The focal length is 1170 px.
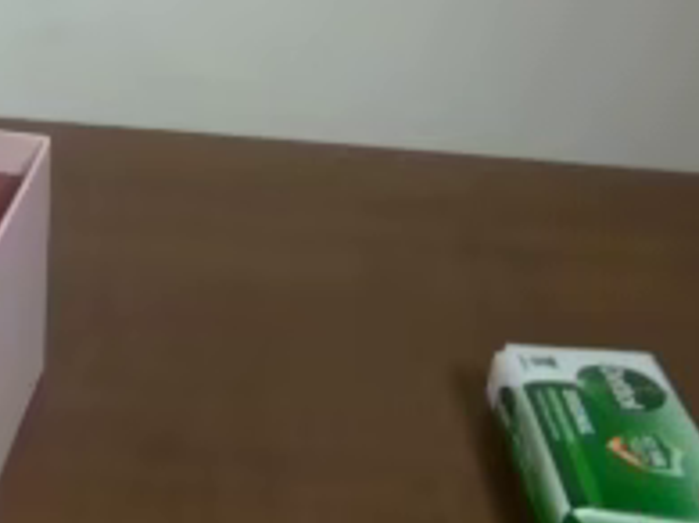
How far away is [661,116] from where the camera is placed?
651 millimetres

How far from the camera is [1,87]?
0.607 m

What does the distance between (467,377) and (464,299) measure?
57 mm

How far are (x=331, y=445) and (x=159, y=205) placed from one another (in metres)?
0.184

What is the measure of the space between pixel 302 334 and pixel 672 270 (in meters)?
0.184

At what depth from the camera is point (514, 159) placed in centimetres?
65.1

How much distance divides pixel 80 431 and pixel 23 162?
9.4 centimetres

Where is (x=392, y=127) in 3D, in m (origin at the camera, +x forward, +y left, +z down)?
(0.640, -0.019, -0.071)

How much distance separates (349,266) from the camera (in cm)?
52.1

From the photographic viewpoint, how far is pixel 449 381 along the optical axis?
45.7 centimetres

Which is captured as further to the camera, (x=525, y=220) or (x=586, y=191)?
(x=586, y=191)

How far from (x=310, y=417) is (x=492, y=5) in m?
0.277

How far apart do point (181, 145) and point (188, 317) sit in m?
0.167

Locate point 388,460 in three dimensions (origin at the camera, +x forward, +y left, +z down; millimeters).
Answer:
(408, -11, 67)

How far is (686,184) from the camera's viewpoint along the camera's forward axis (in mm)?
652

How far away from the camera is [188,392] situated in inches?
16.58

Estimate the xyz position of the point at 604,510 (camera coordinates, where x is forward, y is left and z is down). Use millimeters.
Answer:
(364, -70, 72)

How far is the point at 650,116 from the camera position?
2.135ft

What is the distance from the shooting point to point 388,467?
15.92 inches
